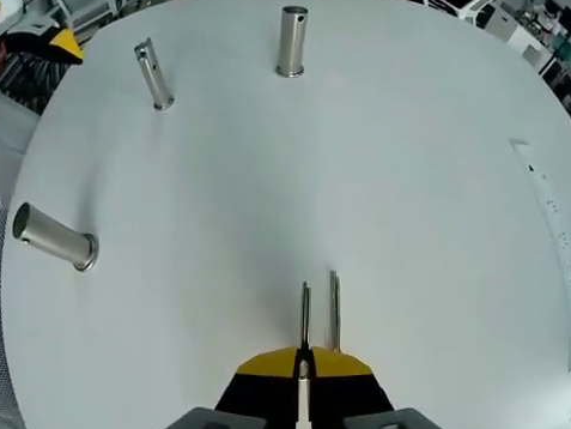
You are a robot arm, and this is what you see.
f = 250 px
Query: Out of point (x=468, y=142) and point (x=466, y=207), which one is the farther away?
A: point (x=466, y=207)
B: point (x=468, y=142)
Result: B: point (x=468, y=142)
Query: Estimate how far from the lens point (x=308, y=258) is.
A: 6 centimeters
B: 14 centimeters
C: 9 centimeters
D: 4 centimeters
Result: B: 14 centimeters
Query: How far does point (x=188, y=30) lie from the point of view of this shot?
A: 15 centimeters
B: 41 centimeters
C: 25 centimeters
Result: C: 25 centimeters
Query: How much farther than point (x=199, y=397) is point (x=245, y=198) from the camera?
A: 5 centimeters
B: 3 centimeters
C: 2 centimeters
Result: A: 5 centimeters
